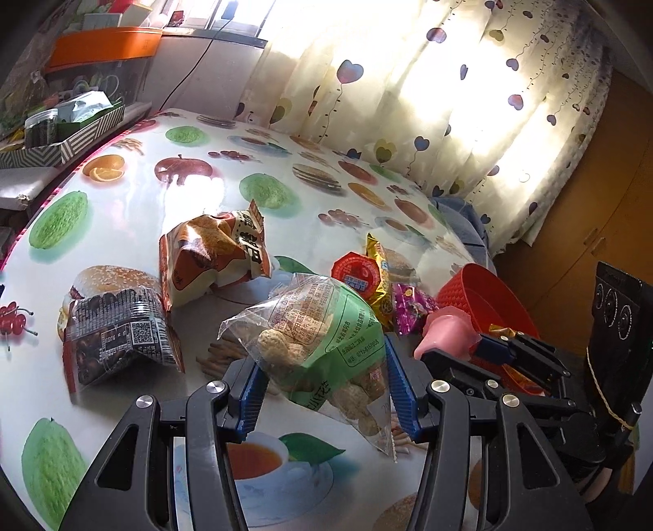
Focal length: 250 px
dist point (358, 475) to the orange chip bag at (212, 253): 18.2 centimetres
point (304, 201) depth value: 34.2 centimetres
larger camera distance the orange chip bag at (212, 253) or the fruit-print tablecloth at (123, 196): The fruit-print tablecloth
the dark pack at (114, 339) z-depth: 10.5 centimetres
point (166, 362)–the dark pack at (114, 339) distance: 3.6 centimetres
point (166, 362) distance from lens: 12.0 centimetres
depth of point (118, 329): 10.9 centimetres
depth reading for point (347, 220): 35.6 centimetres
